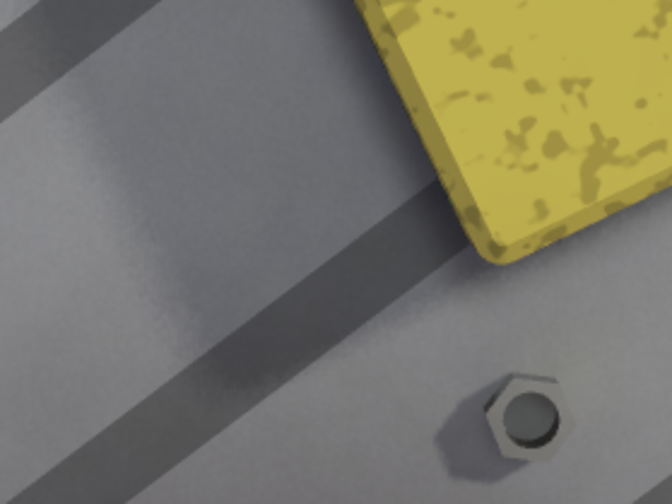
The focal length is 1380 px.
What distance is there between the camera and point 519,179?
5.63 inches

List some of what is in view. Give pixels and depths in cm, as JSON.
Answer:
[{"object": "nut", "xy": [545, 442], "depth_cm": 16.8}]

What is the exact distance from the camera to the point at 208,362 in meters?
0.17

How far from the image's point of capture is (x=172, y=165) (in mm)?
172

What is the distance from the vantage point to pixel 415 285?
6.75 inches

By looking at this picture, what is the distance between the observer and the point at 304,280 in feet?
0.56

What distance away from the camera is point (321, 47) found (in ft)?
0.56

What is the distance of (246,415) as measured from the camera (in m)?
0.17
